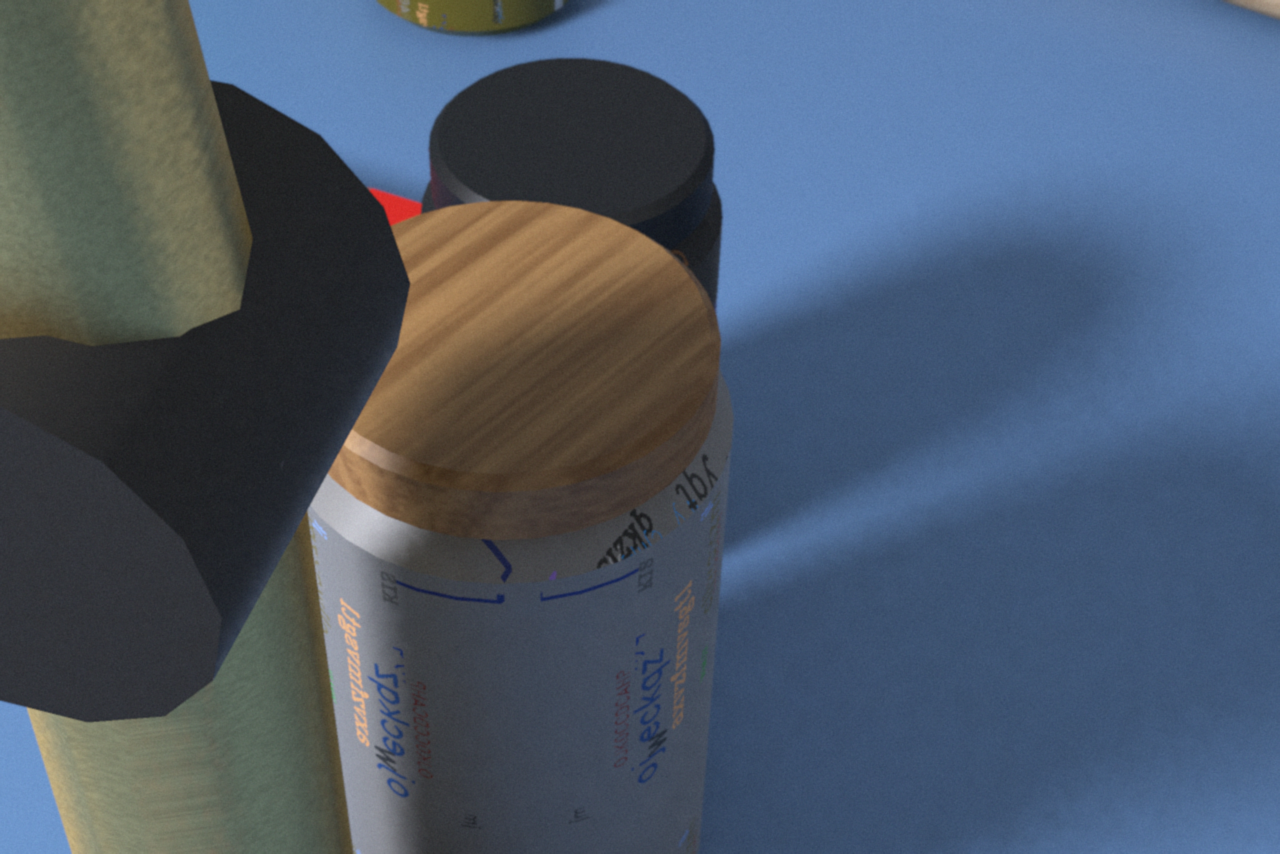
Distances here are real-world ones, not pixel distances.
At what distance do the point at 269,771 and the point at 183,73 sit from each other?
10.8cm

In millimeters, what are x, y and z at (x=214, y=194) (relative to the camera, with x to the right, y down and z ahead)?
(-47, -26, 221)

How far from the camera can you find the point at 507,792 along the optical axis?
35.9 centimetres

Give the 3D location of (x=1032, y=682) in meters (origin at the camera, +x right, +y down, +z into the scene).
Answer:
(0.092, 0.060, 0.471)

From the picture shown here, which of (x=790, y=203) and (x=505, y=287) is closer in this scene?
(x=505, y=287)

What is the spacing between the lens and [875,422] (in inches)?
20.95

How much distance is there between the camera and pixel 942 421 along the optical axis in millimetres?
533

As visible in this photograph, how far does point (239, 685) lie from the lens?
0.860ft

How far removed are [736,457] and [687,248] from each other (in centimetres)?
10.7

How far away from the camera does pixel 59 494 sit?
0.702 ft

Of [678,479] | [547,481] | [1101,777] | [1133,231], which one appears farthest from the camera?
[1133,231]

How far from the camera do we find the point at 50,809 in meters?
0.439

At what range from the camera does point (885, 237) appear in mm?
588

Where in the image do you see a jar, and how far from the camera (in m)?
(530,545), 0.320 m

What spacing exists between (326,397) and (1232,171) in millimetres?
439

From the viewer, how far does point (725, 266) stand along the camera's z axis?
576 mm

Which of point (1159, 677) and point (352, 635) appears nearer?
point (352, 635)

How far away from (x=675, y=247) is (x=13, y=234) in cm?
23.2
